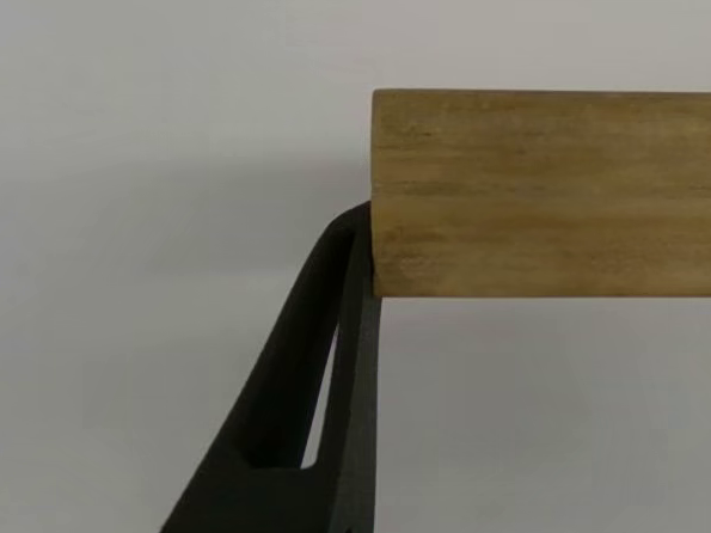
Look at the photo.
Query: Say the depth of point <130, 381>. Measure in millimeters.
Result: It's 267 mm away.
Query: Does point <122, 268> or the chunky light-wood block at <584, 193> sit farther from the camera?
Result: Point <122, 268> is the more distant one.
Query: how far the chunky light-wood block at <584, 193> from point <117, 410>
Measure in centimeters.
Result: They're about 20.2 cm apart.
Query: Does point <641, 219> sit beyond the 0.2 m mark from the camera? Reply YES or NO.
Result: NO
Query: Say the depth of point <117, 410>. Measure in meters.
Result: Close to 0.270 m.
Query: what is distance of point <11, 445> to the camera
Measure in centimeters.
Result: I'd estimate 28.0 cm.
